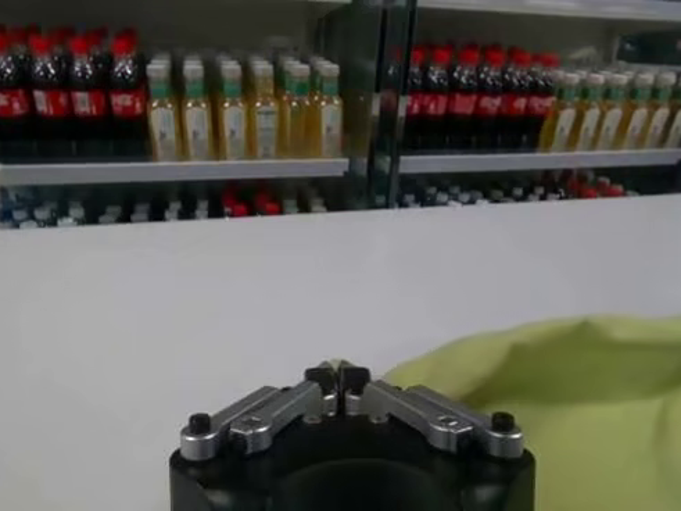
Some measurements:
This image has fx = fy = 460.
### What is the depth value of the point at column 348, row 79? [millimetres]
Approximately 1022mm.

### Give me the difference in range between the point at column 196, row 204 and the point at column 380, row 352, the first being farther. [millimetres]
The point at column 196, row 204 is farther by 817mm.

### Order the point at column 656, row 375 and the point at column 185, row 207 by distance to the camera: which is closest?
I'd say the point at column 656, row 375.

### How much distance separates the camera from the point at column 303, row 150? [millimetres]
Its depth is about 1049mm.

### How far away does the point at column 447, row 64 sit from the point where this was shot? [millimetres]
I'd estimate 1081mm.

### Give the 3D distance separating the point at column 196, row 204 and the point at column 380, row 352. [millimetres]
That's roughly 930mm.

